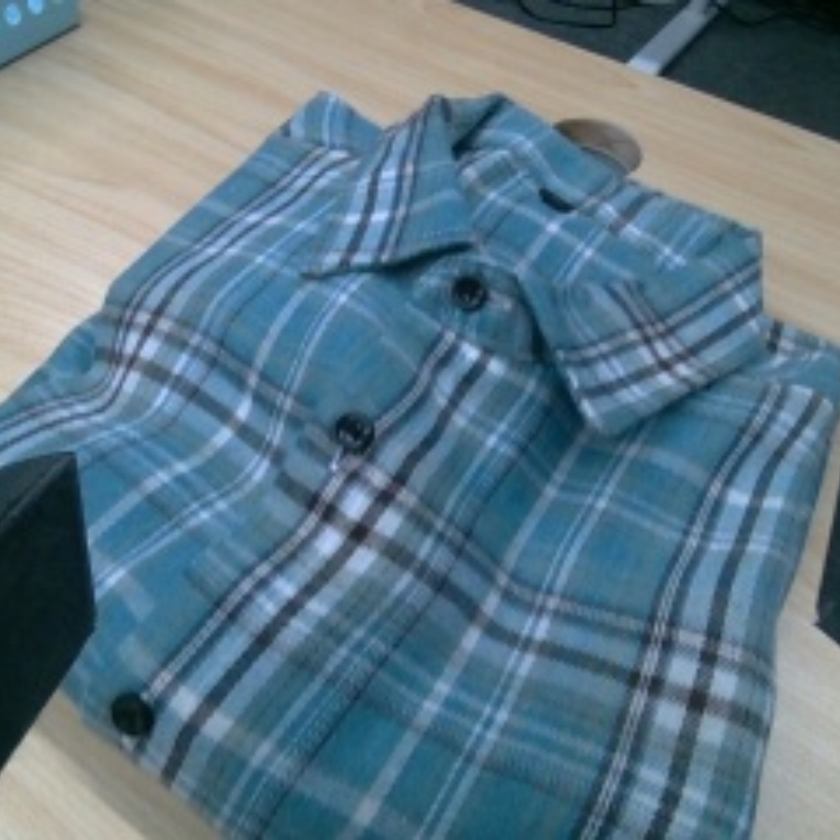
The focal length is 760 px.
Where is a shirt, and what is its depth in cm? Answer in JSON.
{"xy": [411, 509], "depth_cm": 20.4}
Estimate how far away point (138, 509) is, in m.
0.217
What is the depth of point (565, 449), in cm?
24.3
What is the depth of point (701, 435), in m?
0.241
